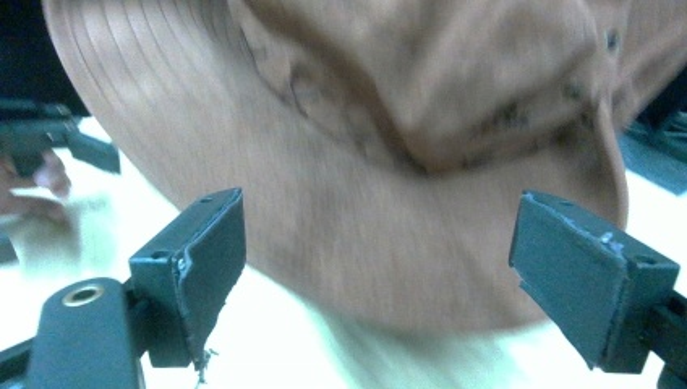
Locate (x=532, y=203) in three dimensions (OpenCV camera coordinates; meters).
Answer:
(0.047, 0.002, 0.087)

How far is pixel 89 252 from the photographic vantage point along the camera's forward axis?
0.978 feet

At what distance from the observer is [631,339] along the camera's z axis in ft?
0.22

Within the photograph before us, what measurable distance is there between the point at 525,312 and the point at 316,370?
5.38 inches

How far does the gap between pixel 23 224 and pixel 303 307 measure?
0.903 ft

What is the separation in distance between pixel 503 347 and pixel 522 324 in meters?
0.10

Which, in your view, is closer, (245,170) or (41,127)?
(245,170)

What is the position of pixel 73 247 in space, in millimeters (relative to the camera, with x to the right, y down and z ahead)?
(-232, 46, 301)

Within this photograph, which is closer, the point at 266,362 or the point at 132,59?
the point at 132,59

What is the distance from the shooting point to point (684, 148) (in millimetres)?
1223

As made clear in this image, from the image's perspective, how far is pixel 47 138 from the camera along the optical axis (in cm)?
26.2

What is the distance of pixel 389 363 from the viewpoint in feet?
0.77

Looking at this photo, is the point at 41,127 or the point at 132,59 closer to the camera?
the point at 132,59

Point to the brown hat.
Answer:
(389, 146)

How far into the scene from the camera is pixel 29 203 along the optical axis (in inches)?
12.50

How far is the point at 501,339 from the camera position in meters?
0.25

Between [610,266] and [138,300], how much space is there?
8.9 centimetres

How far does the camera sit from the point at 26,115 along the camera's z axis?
28.1cm
